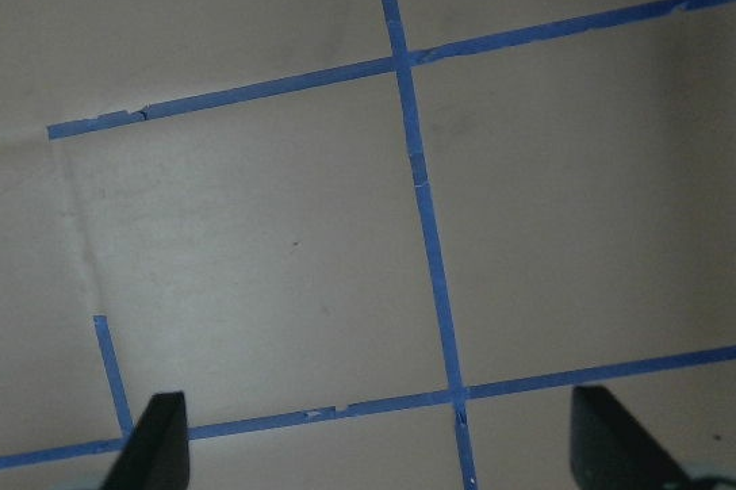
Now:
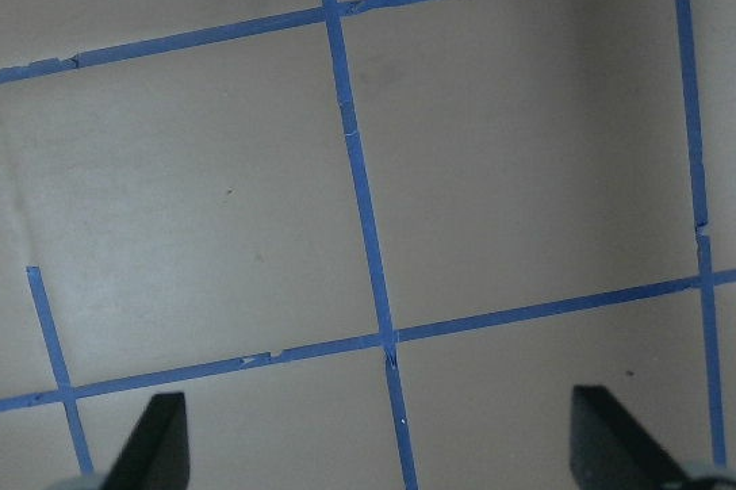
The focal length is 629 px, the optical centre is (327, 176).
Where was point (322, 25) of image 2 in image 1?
[392, 74]
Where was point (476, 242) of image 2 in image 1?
[553, 299]
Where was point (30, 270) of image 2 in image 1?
[97, 319]
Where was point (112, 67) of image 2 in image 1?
[180, 118]
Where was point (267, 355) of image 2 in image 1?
[332, 409]
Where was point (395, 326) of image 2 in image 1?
[465, 383]
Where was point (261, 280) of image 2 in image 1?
[327, 334]
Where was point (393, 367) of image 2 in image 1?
[462, 425]
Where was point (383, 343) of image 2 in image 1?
[453, 400]
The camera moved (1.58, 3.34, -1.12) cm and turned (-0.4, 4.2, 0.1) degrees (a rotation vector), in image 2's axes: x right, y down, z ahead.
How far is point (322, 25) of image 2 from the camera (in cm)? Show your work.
In image 1: (392, 74)
Lens distortion: small
With the camera's turn undone = (392, 74) rotated by (0.4, -4.2, -0.1) degrees = (346, 70)
Shift in y = 70 − 25 = 45 px
Pixels from centre = 70 − 176 = -106 px
Depth = (focal length × move down − pixels from centre × move ahead) ÷ shift = (629 × 3.34 − (-106) × (-1.12)) ÷ 45 = (2100.86 − 118.72) ÷ 45 = 1982.14 ÷ 45 = 44.0 cm
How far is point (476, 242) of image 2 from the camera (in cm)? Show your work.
In image 1: (553, 299)
Lens distortion: small
With the camera's turn undone = (553, 299) rotated by (0.4, -4.2, -0.1) degrees = (502, 291)
Shift in y = 291 − 242 = 49 px
Pixels from centre = 291 − 176 = 115 px
Depth = (focal length × move down − pixels from centre × move ahead) ÷ shift = (629 × 3.34 − 115 × (-1.12)) ÷ 49 = (2100.86 − (-128.8)) ÷ 49 = 2229.66 ÷ 49 = 45.5 cm
